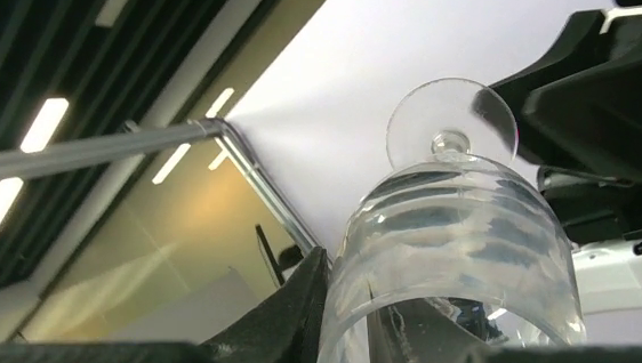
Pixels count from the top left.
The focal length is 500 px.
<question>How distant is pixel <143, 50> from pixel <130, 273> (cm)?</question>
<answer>~182.0 cm</answer>
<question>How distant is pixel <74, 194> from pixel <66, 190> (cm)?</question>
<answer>~13.6 cm</answer>
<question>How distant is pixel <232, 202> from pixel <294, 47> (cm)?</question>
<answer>~234.0 cm</answer>
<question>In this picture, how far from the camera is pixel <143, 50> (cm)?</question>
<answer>~263.8 cm</answer>
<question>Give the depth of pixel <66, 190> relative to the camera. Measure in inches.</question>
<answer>~131.8 in</answer>
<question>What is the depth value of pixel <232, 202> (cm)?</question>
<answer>~320.1 cm</answer>
